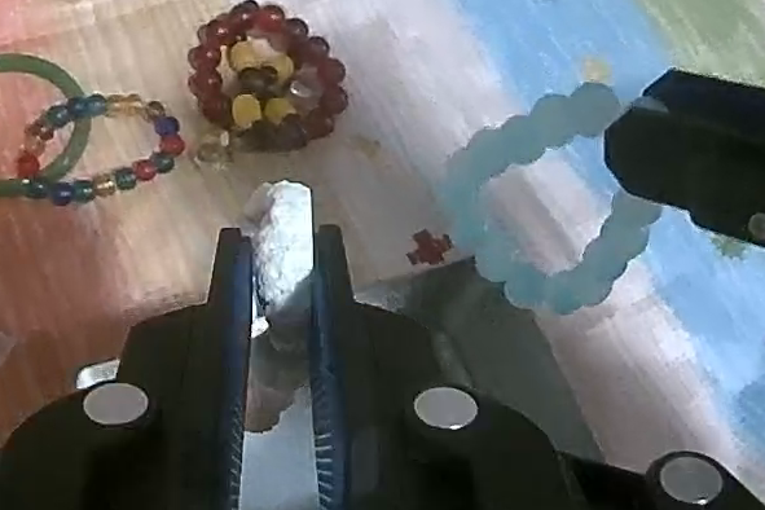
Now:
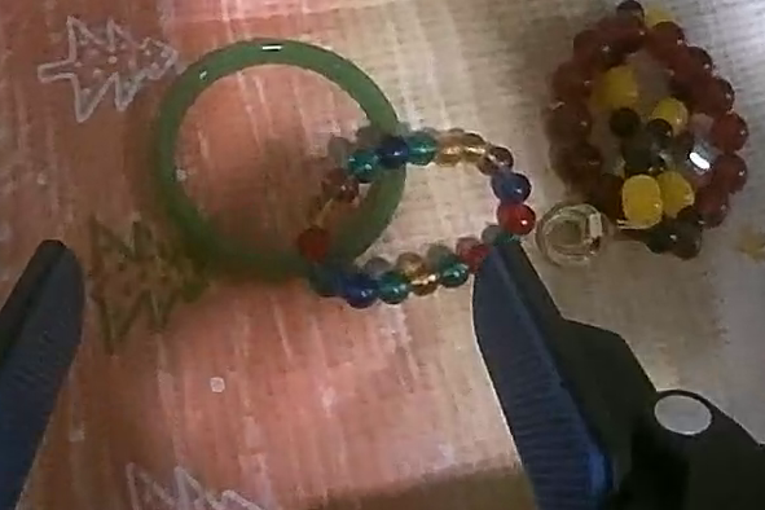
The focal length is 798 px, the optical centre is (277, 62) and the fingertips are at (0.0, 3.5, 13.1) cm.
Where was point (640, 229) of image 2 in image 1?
[249, 134]
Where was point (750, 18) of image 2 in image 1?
out of view
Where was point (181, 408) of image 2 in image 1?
out of view
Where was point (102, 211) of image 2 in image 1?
out of view
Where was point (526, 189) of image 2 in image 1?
[176, 126]
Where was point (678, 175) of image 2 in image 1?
[283, 99]
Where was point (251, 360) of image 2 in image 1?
out of view
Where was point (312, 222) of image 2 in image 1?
[27, 157]
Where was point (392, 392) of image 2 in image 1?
[92, 258]
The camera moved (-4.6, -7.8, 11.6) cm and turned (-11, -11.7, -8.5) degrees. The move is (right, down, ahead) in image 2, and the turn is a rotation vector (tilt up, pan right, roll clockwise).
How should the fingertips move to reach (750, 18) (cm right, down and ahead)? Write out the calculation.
Match in image 1: out of view, so can't triangulate
Depth ≈ 25.2 cm
Right of the camera ≈ 17.1 cm
Down from the camera ≈ -1.6 cm
From the fingertips = (right, down, depth) − fingertips = (17.1, -1.6, 25.2) − (0.0, 3.5, 13.1) = (17.1, -5.1, 12.1) cm
Between the fingers? no
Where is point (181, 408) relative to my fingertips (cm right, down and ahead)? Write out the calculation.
Match in image 1: out of view, so can't triangulate
Depth ≈ 19.3 cm
Right of the camera ≈ -2.5 cm
Down from the camera ≈ 9.0 cm
From the fingertips = (right, down, depth) − fingertips = (-2.5, 9.0, 19.3) − (0.0, 3.5, 13.1) = (-2.5, 5.5, 6.2) cm
Between the fingers? no
